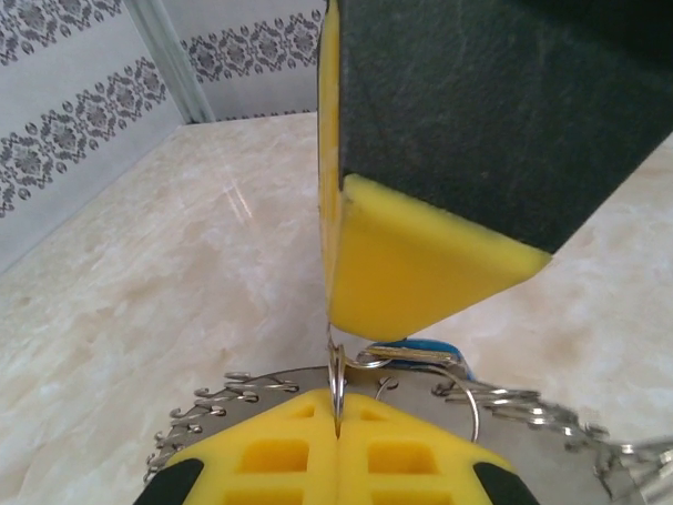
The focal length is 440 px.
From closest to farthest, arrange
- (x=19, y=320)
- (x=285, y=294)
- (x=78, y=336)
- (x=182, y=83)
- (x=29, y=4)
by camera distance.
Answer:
(x=285, y=294)
(x=78, y=336)
(x=19, y=320)
(x=29, y=4)
(x=182, y=83)

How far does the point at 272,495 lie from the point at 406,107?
0.186ft

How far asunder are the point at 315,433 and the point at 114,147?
0.68 meters

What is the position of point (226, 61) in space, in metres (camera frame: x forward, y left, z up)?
(0.682, 0.172, 0.299)

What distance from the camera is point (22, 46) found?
52.6 cm

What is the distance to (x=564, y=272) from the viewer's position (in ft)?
0.90

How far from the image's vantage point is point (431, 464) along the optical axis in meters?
0.07

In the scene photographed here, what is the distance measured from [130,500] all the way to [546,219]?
26.4 cm

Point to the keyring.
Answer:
(475, 414)

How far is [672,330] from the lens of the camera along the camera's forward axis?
22.7cm

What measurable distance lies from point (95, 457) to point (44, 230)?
0.39 metres

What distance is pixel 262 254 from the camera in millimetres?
376

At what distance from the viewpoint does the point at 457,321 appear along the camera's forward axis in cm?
26.9

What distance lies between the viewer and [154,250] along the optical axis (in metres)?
0.43

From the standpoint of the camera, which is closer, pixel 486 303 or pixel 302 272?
pixel 486 303

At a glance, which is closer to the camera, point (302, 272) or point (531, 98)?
point (531, 98)

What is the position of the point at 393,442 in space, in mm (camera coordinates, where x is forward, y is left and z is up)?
(72, -9, -31)

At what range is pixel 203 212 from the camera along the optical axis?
1.510 ft
